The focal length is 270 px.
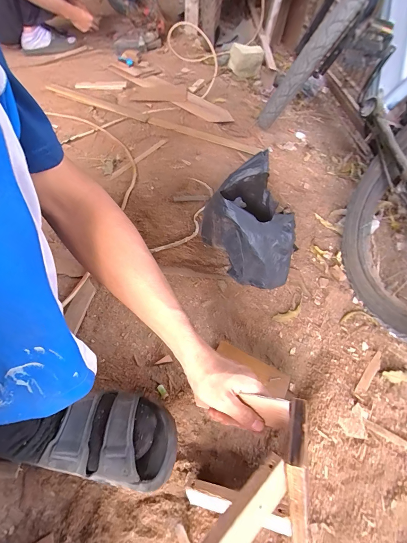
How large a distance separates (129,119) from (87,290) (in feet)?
2.780

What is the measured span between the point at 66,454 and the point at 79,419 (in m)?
0.040

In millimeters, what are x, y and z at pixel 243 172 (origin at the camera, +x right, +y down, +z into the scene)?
(67, -164, 456)

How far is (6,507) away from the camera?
374mm

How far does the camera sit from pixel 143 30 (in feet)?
5.724

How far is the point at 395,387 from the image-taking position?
0.514m

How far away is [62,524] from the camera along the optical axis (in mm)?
371

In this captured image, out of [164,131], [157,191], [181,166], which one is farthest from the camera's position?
[164,131]

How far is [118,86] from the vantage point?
131.4cm

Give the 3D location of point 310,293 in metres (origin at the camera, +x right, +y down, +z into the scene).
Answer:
(0.247, 0.052, 0.633)

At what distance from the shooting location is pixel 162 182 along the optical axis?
2.785ft

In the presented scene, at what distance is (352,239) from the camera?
2.196 ft

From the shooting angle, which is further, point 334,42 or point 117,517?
point 334,42

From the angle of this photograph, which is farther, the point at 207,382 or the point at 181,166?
the point at 181,166

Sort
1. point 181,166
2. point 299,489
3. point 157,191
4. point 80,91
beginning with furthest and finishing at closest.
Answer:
point 80,91
point 181,166
point 157,191
point 299,489

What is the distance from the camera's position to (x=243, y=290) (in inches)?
23.66

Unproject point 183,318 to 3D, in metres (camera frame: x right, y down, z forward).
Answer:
(-0.026, 0.060, 0.350)

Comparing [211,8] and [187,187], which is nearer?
[187,187]

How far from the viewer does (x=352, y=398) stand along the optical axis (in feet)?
1.612

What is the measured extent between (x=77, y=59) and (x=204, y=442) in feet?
6.156

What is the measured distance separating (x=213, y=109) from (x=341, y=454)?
4.064 feet

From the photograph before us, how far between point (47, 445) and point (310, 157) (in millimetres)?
1145

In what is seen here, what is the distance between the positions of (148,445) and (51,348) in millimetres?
189
